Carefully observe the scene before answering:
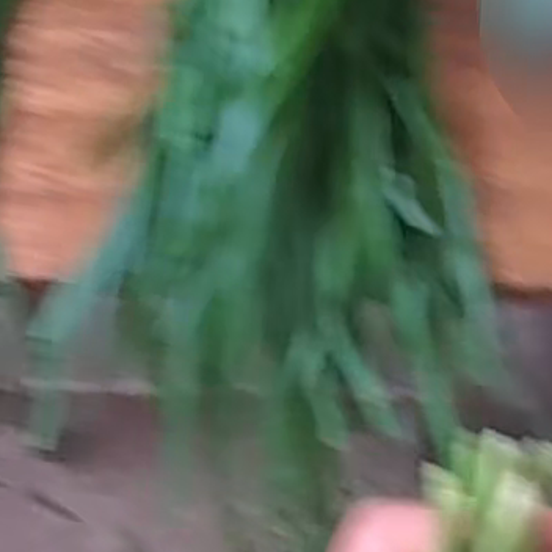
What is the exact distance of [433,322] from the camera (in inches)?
14.16

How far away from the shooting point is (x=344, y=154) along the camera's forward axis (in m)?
0.36

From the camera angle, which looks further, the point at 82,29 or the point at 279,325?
the point at 82,29

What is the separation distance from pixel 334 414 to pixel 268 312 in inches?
1.67

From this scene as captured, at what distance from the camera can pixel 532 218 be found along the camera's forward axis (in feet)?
1.22

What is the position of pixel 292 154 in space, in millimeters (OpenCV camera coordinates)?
(6, -44, 359)

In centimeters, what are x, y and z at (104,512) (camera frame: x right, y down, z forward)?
(-15.0, 20.5, 89.0)

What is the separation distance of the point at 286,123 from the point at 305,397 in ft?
0.32

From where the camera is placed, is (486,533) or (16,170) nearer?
(486,533)

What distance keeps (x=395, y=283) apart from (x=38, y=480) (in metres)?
0.64

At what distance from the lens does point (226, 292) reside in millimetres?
362

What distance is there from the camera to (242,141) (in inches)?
14.40

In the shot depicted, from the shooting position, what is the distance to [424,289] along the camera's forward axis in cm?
36.0

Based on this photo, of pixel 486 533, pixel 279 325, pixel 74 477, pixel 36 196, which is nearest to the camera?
pixel 486 533

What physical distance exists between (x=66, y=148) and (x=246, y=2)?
94 mm

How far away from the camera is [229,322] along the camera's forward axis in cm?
36.3

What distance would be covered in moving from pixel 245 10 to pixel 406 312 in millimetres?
131

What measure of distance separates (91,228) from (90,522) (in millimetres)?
563

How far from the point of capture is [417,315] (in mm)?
360

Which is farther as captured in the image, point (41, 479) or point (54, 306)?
point (41, 479)

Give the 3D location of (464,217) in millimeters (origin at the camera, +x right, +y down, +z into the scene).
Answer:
(71, -22, 372)

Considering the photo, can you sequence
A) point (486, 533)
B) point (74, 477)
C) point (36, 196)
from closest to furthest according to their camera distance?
1. point (486, 533)
2. point (36, 196)
3. point (74, 477)

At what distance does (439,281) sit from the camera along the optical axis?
36.1cm
